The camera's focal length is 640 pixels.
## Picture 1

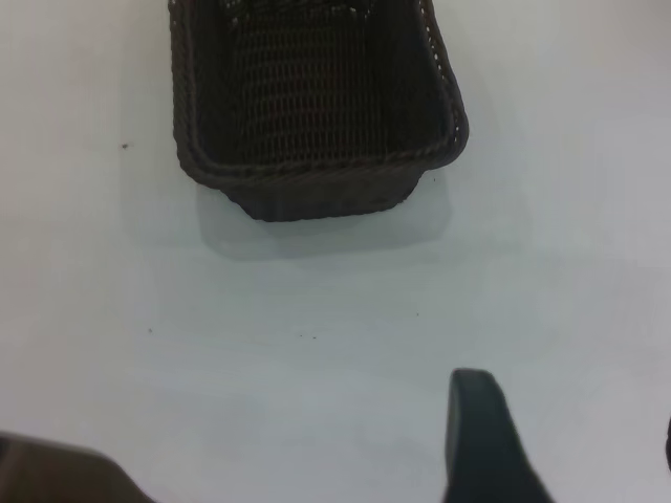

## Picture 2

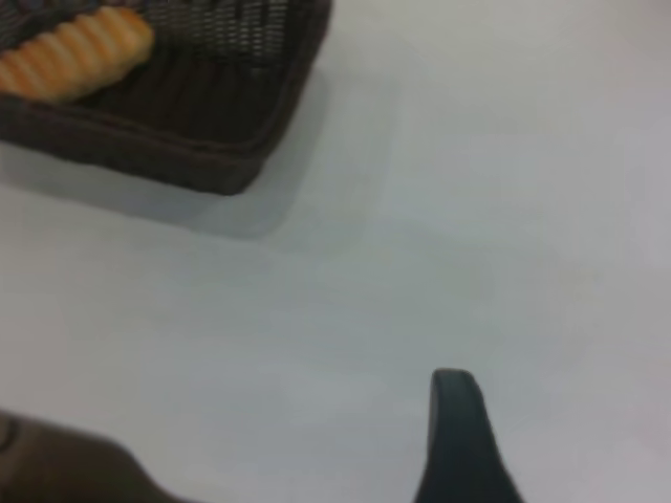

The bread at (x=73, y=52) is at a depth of 51.2 centimeters.
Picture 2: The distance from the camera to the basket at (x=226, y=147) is 41.4 centimeters.
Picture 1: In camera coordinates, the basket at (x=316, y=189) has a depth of 41.9 centimeters.
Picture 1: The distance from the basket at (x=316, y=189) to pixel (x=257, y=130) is 13.8 centimeters.
